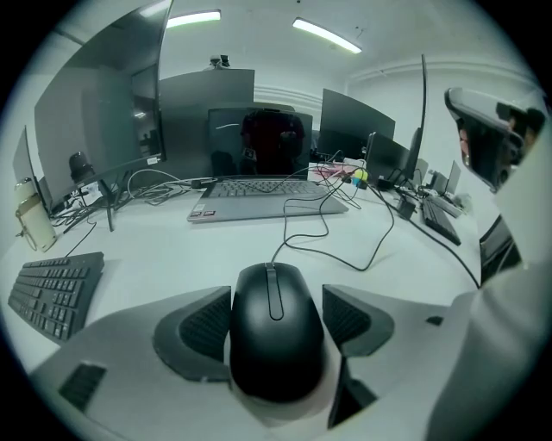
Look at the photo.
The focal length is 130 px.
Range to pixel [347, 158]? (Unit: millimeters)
around 674 mm
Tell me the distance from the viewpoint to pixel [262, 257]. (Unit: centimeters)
around 15.6 cm
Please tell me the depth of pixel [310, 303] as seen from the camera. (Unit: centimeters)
around 9.5 cm
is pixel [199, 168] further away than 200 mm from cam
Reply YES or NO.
YES
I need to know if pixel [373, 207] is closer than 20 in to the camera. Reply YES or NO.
YES
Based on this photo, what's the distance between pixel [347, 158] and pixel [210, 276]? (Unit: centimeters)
around 85.4 cm
